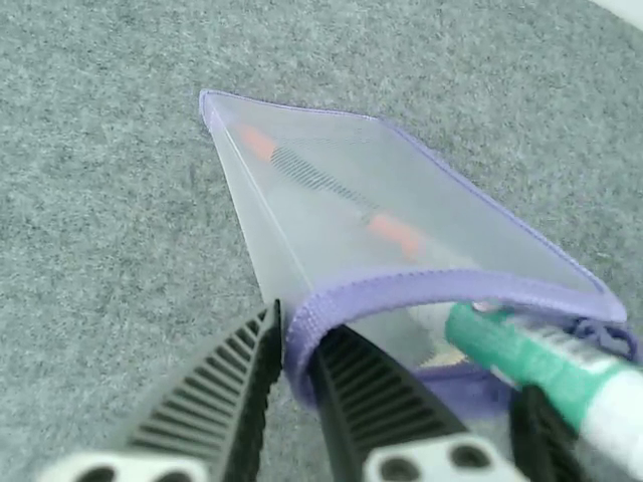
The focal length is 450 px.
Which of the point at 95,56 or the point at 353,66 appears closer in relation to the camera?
the point at 95,56

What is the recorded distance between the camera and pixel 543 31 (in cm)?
35.5

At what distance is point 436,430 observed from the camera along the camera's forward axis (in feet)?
0.277

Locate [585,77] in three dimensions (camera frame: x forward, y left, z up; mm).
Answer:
(358, -209, 129)

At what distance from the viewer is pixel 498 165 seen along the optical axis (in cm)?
32.6

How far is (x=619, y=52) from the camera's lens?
14.60 inches

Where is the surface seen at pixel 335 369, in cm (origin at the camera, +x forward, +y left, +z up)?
(10.3, -0.3, -2.9)

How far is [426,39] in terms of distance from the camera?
0.329 meters

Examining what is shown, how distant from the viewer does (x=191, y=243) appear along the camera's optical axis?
0.267m

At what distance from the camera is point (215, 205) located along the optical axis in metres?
0.274

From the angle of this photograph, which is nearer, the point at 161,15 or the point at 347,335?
the point at 347,335

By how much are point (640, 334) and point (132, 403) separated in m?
0.345

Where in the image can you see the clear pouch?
(402, 201)

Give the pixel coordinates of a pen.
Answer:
[327, 181]

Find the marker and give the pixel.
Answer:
(532, 367)

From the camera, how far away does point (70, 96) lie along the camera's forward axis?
0.265 meters

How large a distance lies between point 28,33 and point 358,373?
28.7 cm

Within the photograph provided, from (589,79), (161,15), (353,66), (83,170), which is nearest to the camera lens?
(83,170)

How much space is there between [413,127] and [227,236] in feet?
0.488

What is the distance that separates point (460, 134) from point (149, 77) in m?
0.210
